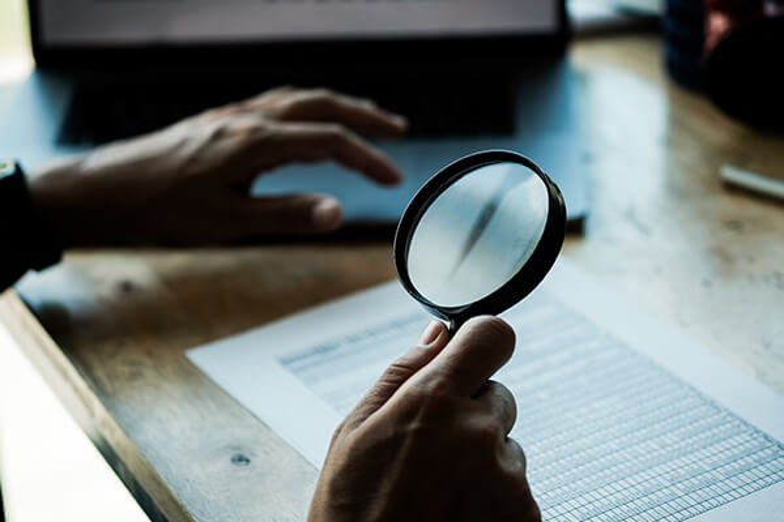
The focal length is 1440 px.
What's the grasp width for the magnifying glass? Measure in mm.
75 millimeters.
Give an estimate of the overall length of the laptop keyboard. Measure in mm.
286 millimeters.
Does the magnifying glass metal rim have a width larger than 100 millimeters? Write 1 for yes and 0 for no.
0
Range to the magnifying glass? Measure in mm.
602 millimeters.
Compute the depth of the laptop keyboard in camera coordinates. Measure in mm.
941 millimeters.
